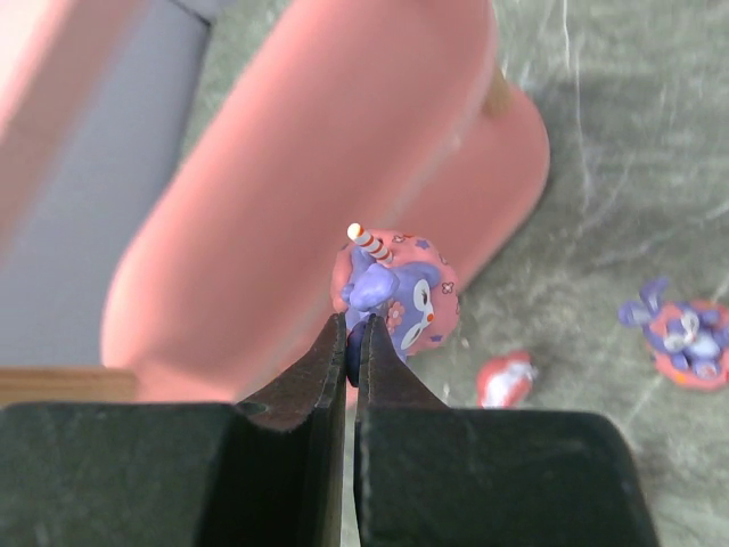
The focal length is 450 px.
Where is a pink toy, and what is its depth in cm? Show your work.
Location: (505, 381)
Edge pixels: (477, 379), (533, 379)
Span in pixels = 533 − 477 = 56 px
Real span ≈ 4.1 cm
Depth = focal length × real span ÷ span in pixels = 450 × 4.1 ÷ 56 = 32.9 cm
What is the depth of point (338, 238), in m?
0.26
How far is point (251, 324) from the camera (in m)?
0.29
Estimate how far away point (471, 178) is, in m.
0.41
